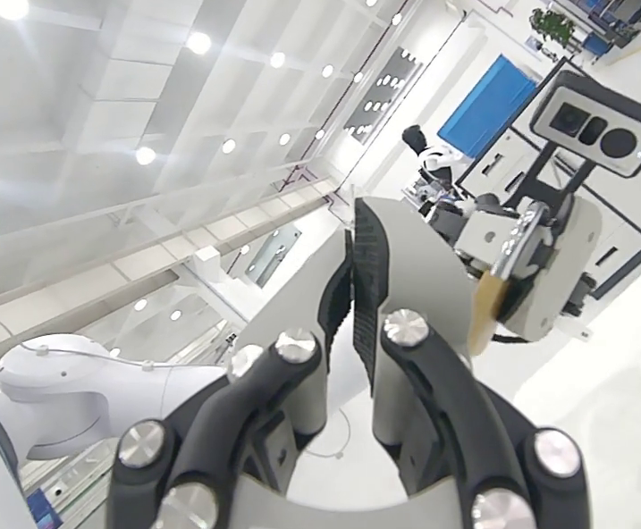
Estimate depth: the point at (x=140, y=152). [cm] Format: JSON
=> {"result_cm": 391}
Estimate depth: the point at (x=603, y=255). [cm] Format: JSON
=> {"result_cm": 209}
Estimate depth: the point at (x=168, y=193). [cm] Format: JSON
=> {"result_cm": 466}
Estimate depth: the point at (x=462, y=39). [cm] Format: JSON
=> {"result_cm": 544}
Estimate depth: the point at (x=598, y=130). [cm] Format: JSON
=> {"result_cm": 22}
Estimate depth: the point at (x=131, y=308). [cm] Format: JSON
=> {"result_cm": 477}
